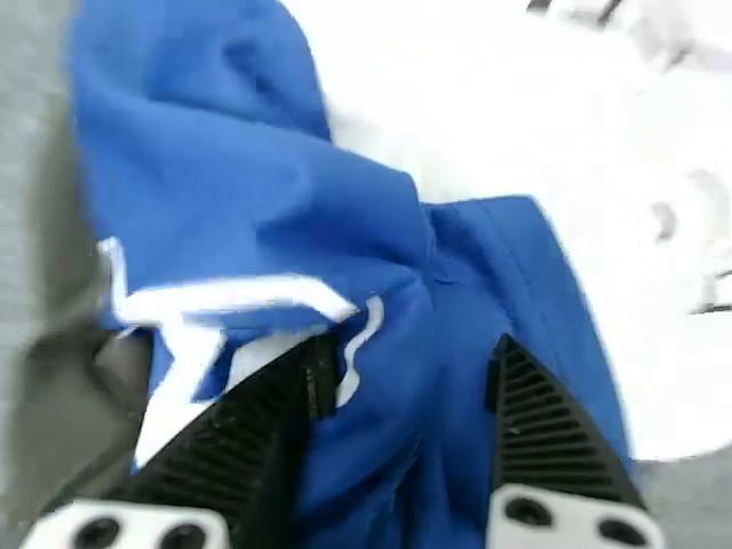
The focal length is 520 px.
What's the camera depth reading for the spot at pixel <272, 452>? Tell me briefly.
About 9.3 cm from the camera.
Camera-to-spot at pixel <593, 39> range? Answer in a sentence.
It's roughly 15.8 cm from the lens.
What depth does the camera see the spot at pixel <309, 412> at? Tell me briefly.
Maybe 11.9 cm.
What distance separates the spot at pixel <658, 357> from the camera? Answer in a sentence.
The spot at pixel <658, 357> sits about 17.7 cm away.
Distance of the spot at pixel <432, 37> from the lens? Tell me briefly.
15.6 cm, roughly.
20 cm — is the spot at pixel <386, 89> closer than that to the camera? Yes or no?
Yes
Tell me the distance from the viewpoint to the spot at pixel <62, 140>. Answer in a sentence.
It's about 15.5 cm away.
